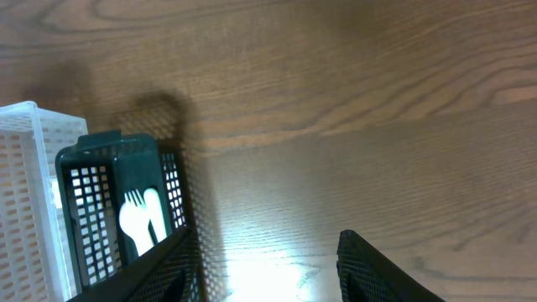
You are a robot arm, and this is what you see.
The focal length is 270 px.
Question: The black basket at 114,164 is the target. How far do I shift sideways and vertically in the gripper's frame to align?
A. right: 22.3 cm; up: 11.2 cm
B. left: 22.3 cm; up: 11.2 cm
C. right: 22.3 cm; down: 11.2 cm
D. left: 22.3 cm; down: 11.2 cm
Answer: D.

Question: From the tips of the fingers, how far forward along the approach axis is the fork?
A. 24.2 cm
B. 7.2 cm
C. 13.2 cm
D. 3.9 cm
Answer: A.

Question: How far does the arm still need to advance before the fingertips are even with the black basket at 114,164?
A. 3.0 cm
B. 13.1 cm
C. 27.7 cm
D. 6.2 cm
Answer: C.

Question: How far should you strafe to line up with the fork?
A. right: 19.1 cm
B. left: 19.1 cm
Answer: B.

